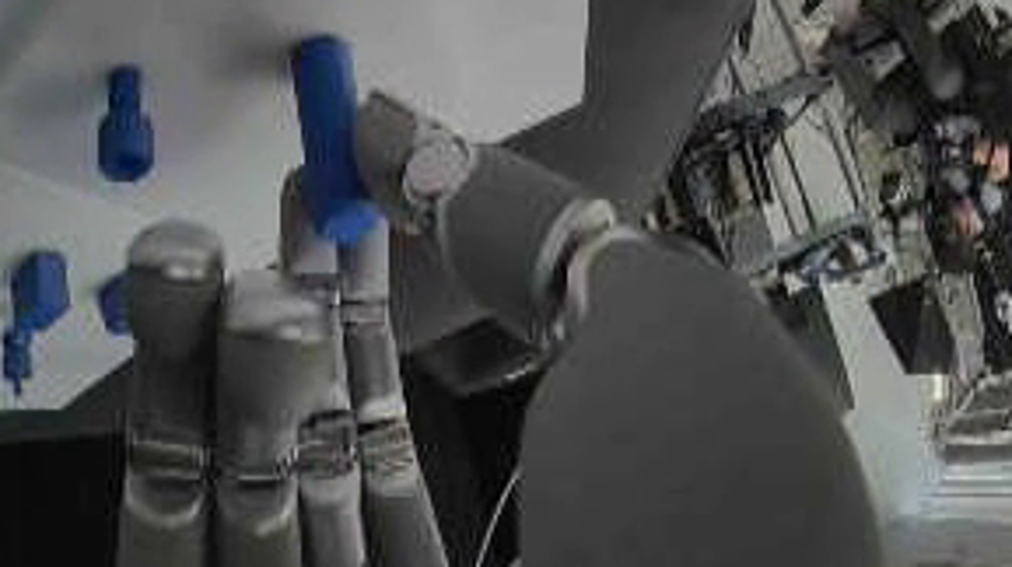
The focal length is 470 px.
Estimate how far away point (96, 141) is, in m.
0.105
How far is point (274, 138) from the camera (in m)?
0.144
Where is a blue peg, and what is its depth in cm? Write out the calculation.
Position in the image: (327, 127)
Endpoints: (314, 35), (347, 243)
Apparent size = √((347 - 314)² + (243 - 35)²) = 211 px
Actual size ≈ 4.6 cm
Distance = focal length × actual size / apparent size = 470 × 4.6 / 211 = 10.2 cm
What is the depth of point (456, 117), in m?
0.182
